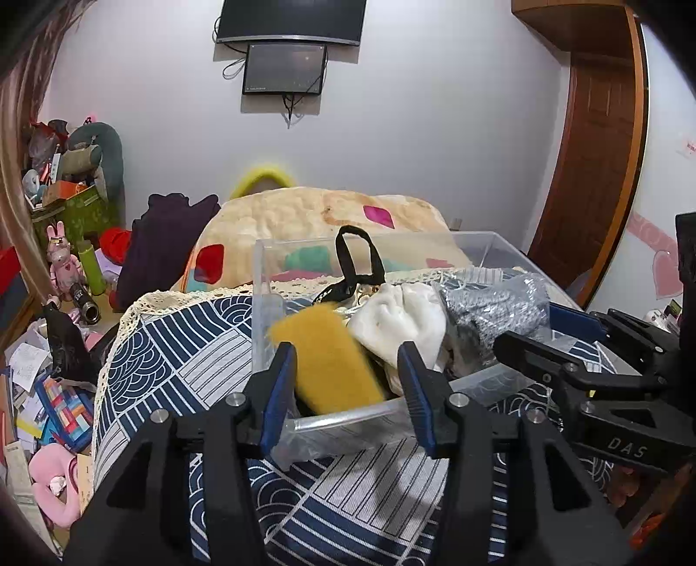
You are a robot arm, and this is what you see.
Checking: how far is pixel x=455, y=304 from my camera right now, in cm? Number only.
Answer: 16.3
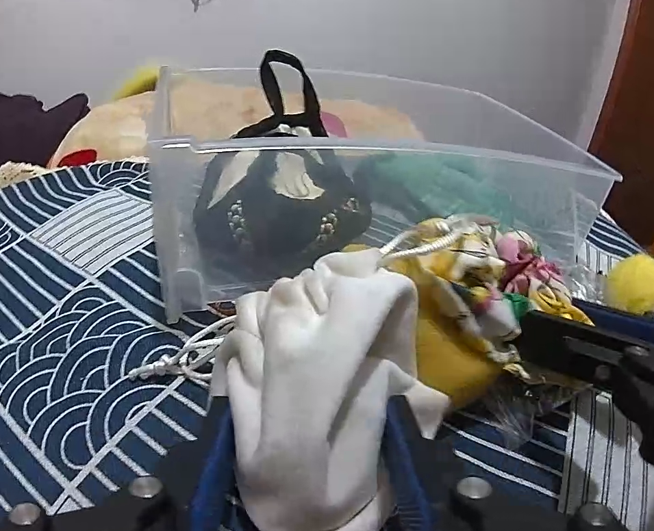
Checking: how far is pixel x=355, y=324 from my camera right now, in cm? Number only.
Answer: 10.0
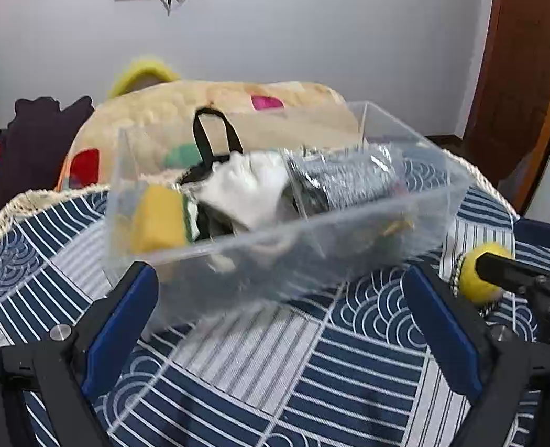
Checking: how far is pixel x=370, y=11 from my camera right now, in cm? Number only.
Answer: 139.3
